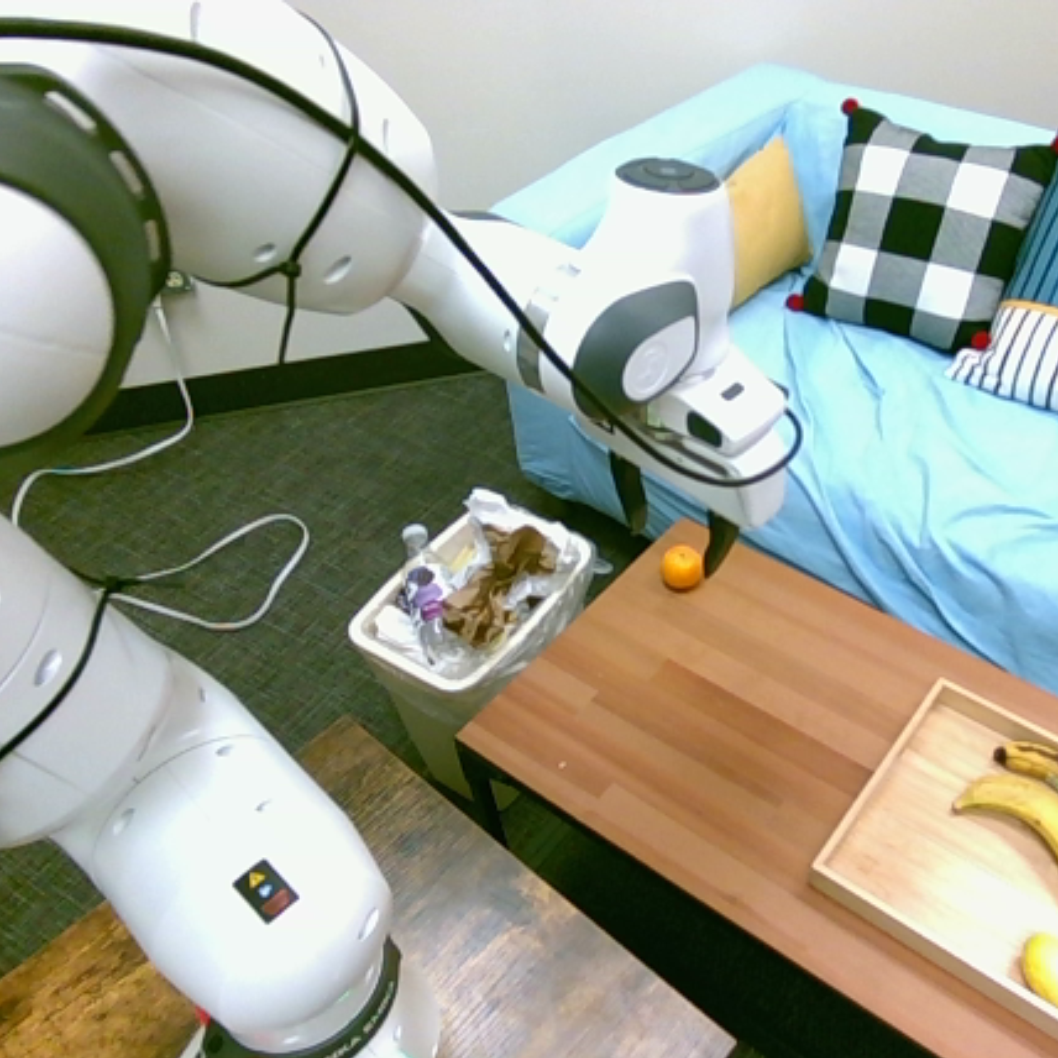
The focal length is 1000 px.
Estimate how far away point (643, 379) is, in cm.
63.3
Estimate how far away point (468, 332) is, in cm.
66.2
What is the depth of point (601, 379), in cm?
62.5
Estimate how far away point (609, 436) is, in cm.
85.8
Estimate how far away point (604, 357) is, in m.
0.619
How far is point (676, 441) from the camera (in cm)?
80.3
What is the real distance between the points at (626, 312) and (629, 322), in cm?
0.7
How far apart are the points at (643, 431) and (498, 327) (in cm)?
19.6
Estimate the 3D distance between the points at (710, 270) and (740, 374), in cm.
10.6
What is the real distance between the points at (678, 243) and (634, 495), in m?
0.298
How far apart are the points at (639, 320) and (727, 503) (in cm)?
21.5
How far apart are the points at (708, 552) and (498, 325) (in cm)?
30.4
